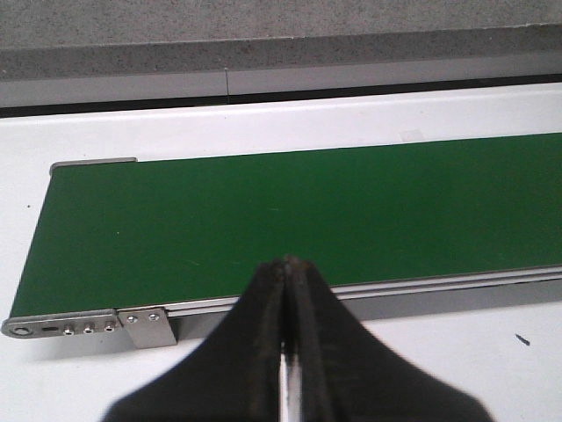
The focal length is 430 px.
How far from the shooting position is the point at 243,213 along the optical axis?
0.37m

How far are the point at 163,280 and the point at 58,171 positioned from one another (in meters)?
0.16

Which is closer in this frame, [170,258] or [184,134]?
[170,258]

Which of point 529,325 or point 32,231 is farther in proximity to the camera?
point 32,231

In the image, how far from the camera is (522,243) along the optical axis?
35.5 cm

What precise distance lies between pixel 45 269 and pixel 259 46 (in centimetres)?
32.4

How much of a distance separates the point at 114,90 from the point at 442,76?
42.3 centimetres

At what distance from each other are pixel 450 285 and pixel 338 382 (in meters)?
0.31

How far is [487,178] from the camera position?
403 mm

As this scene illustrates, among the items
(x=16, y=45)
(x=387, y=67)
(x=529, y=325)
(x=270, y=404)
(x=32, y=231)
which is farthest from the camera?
(x=387, y=67)

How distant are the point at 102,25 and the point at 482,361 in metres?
0.52

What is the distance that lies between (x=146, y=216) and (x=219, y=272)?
0.09m

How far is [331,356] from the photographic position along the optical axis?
7.3cm

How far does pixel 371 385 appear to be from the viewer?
0.07 meters

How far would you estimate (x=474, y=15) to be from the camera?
1.773 ft

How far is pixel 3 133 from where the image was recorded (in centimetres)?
52.2

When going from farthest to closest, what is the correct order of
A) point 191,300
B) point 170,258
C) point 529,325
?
point 529,325 → point 170,258 → point 191,300

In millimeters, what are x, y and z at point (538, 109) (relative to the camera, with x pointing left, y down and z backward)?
(-341, -109, -577)

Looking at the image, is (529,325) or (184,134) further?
(184,134)

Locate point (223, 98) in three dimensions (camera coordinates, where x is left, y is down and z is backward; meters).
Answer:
(0.077, -0.123, -0.569)

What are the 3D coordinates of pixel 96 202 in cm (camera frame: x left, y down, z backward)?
(16.1, 1.0, -37.6)

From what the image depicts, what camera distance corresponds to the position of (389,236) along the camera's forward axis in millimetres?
358

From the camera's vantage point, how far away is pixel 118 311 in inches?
12.33
